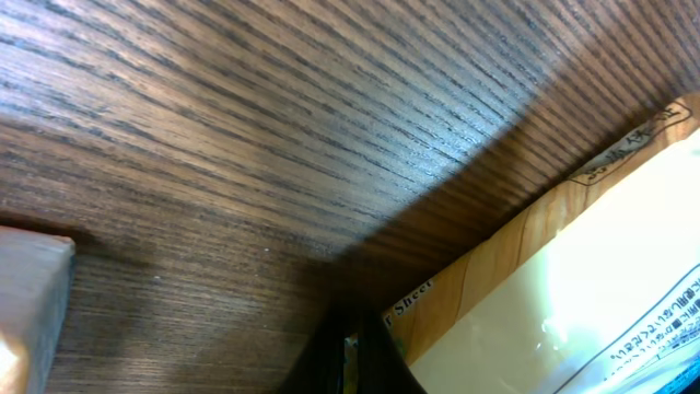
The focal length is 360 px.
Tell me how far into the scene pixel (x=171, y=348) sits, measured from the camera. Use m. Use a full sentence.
The scene depth at pixel (x=171, y=348) is 0.09 m.

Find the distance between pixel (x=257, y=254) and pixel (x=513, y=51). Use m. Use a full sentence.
The estimated distance from pixel (x=513, y=51) to pixel (x=257, y=254) is 0.07 m.

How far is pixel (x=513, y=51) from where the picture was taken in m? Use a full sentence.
From the lens, pixel (x=513, y=51) is about 0.07 m away.

